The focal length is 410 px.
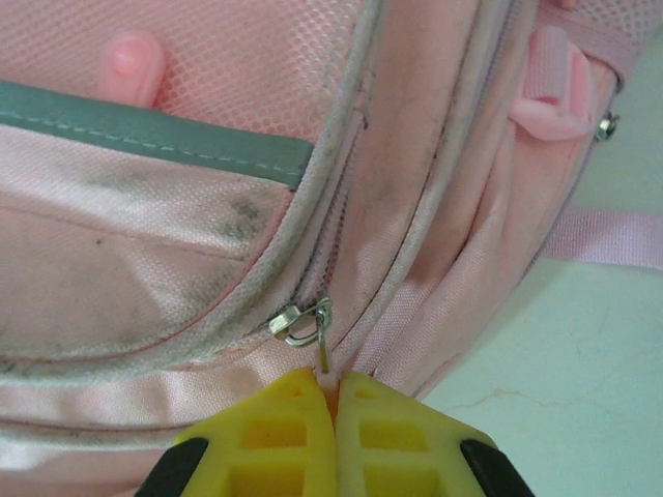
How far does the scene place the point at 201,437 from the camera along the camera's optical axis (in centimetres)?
6.4

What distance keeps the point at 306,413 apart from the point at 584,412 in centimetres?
17.2

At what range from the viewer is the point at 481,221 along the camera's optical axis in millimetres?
137

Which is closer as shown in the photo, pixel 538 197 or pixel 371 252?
pixel 371 252

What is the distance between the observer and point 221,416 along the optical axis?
0.233 ft

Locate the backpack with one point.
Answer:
[154, 239]

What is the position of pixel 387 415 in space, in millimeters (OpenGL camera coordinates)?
(11, -30, -72)

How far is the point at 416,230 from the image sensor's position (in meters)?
0.122

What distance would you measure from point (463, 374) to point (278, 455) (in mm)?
150

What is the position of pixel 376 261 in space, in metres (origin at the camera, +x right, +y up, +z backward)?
(0.015, -0.004, -0.124)

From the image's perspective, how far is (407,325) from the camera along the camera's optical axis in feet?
0.462

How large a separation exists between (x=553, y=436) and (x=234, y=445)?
0.179m

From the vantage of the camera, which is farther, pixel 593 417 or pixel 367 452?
pixel 593 417

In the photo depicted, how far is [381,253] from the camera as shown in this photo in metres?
0.123

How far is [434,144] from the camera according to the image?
119 mm

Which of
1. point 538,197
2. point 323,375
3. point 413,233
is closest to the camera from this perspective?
point 323,375

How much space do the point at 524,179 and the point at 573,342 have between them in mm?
89

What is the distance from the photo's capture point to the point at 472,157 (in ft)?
0.432
